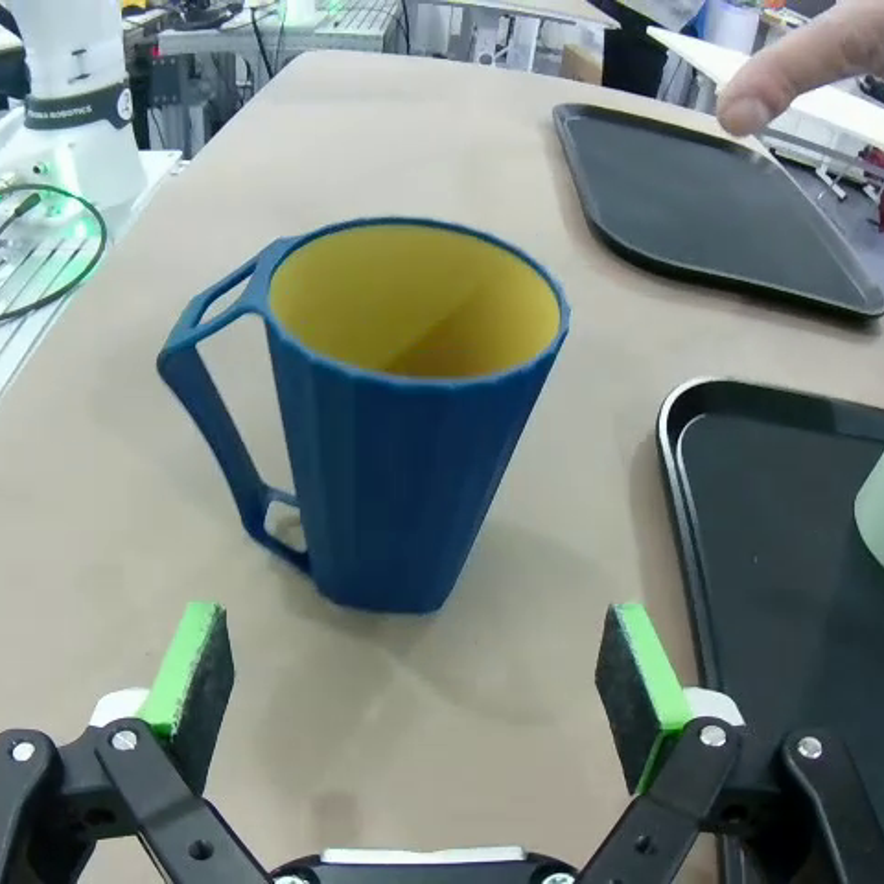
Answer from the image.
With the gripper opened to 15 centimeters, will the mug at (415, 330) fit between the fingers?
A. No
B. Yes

B

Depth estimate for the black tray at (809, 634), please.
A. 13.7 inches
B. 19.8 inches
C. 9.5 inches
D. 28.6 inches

C

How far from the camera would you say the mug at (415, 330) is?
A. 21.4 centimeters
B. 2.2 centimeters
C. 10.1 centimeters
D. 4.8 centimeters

A

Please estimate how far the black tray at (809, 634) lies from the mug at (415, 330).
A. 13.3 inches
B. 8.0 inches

B

